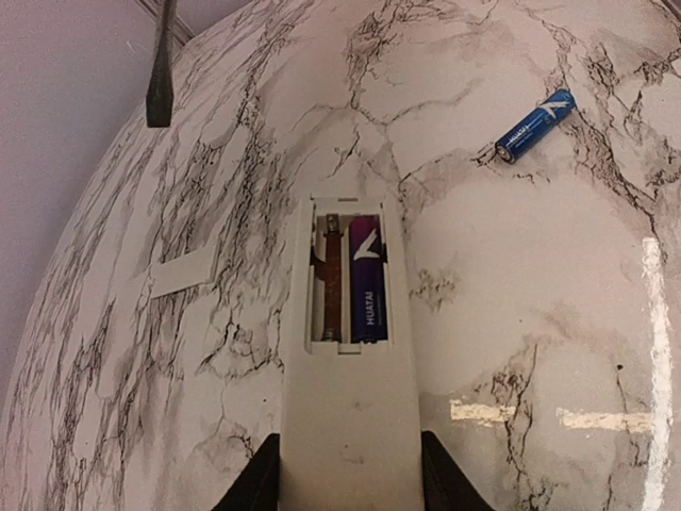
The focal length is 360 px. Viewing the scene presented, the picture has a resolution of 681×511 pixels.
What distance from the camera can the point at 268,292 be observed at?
0.514 feet

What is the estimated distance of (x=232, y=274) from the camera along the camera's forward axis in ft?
0.57

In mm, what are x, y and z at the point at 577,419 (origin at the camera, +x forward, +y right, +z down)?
(80, 64, 44)

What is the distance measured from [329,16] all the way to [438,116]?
0.22 m

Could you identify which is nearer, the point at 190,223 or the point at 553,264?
the point at 553,264

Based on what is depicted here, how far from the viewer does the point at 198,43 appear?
0.54 m

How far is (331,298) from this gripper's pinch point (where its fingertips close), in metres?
0.04

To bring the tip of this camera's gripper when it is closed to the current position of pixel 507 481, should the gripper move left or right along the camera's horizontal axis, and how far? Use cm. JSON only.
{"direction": "right", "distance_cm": 4.4}

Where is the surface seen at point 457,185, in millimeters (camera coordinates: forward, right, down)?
(135, 43, -30)

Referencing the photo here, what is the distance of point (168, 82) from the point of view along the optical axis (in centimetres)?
6.4

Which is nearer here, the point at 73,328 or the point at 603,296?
the point at 603,296

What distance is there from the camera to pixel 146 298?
8.22 inches

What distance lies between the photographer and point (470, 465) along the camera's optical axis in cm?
8.8

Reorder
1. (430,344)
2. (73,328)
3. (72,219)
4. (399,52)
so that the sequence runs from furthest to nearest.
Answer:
(72,219) > (73,328) > (399,52) > (430,344)

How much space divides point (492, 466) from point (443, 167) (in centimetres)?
11.3

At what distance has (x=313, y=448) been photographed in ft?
0.26

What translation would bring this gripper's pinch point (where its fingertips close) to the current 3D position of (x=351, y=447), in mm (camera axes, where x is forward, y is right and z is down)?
(-15, 0, -9)

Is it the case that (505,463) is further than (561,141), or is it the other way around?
(561,141)

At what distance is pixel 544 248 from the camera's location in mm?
107

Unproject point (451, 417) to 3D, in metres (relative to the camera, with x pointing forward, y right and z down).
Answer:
(0.098, 0.031, 0.046)

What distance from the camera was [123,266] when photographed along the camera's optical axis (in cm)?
24.8

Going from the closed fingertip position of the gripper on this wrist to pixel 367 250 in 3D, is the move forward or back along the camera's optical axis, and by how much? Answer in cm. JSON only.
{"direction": "forward", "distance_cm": 2.0}

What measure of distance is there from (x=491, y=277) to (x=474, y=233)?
0.02 metres

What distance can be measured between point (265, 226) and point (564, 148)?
0.14m

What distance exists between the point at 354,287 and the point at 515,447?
0.07 metres

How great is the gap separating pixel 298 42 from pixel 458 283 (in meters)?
0.28

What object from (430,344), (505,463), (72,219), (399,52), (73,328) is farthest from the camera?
(72,219)
